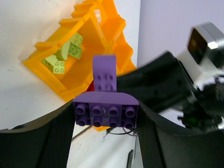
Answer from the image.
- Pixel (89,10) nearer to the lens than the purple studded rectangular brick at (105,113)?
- Nope
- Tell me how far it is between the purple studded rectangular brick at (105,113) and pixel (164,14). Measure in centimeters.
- 76.1 cm
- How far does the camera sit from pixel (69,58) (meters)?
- 0.376 m
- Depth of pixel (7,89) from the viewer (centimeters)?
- 26.2 cm
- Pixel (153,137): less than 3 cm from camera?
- Nope
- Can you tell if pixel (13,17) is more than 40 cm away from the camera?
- Nope
